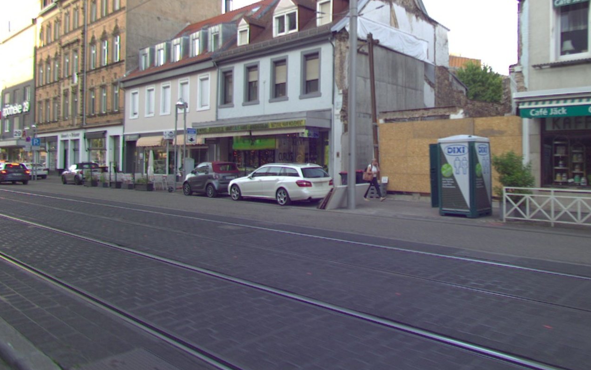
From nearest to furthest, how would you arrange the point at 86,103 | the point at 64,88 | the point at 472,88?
the point at 472,88
the point at 86,103
the point at 64,88

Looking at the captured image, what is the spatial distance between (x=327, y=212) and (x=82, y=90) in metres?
34.1

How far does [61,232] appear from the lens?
9967mm

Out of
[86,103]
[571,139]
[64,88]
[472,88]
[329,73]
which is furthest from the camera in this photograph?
[64,88]

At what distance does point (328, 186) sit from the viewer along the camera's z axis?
1711cm

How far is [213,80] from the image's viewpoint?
27.9m

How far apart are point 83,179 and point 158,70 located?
847 centimetres

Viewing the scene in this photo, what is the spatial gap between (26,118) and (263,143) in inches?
1611

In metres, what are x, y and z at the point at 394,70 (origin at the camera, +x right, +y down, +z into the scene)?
(5.06, -5.68, 23.14)

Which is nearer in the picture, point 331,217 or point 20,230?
point 20,230

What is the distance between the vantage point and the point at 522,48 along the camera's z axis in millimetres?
14997

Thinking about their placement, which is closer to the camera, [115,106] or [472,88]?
[472,88]

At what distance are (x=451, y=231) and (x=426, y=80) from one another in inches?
680

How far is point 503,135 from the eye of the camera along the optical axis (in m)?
15.4

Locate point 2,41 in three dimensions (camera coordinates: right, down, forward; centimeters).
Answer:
(-3588, -1723, 5966)

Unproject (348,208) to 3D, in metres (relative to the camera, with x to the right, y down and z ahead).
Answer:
(1.86, 0.77, 16.12)

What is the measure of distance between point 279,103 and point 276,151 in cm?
240

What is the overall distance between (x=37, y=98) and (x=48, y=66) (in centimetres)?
390

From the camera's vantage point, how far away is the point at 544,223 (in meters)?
11.8

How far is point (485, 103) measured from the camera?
99.7 feet

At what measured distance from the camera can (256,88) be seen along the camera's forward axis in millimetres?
26489

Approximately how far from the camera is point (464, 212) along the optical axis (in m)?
13.0

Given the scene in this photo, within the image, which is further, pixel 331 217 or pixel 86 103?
pixel 86 103
